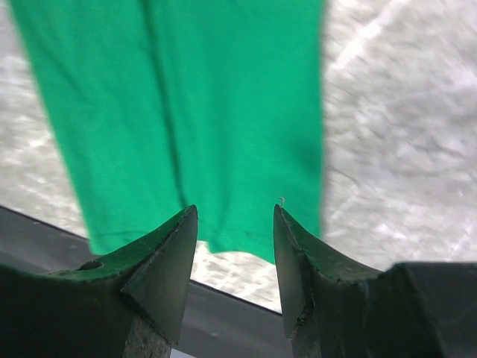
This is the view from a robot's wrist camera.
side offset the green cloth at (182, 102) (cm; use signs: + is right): -4.1
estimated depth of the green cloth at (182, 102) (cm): 21.7
